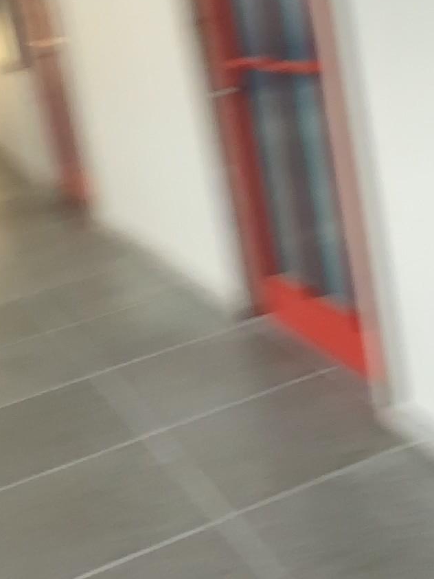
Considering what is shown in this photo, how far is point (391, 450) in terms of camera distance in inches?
130

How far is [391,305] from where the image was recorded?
130 inches

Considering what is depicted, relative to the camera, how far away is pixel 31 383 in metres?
4.38

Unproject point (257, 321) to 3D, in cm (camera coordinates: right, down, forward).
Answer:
(17, 13, 451)

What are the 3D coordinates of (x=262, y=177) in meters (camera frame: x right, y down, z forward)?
(0.18, -0.45, 4.33)

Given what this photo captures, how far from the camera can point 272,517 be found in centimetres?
307

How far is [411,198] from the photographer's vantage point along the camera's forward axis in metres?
3.03

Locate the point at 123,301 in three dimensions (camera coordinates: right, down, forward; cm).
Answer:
(-42, 5, 508)

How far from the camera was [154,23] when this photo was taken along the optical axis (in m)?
4.88

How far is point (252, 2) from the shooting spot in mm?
4063

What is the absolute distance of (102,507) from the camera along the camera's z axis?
3.32 meters

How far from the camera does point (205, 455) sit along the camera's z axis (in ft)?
11.5
